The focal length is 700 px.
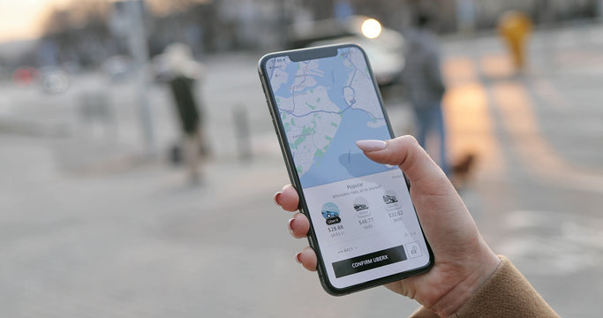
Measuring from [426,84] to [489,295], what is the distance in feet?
18.6

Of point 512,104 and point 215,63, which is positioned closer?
point 512,104

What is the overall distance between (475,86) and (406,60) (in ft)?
37.6

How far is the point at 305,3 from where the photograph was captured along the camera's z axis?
29.9m

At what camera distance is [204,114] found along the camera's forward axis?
20234mm

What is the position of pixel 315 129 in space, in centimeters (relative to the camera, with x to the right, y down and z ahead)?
(4, -8, 201)

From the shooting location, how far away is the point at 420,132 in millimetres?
7383

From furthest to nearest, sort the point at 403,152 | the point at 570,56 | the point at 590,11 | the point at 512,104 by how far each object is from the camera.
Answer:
the point at 590,11, the point at 570,56, the point at 512,104, the point at 403,152

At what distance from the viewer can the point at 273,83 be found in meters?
2.04

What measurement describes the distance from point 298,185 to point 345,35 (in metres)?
18.8

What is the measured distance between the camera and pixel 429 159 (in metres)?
1.77

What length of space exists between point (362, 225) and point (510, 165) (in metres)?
7.41

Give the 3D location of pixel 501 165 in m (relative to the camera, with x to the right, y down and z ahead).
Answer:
(2.57, 0.08, 8.97)

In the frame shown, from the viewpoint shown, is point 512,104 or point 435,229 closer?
point 435,229

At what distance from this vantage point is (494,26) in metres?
50.8

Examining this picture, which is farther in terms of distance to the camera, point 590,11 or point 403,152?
point 590,11

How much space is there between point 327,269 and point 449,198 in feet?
1.23

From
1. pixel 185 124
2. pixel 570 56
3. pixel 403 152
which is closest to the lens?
pixel 403 152

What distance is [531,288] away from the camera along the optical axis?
1652mm

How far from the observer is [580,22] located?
3622 cm

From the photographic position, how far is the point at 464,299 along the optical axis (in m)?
1.77

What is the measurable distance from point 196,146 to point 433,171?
8166 millimetres

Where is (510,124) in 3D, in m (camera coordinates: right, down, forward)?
(3.56, -0.59, 11.91)
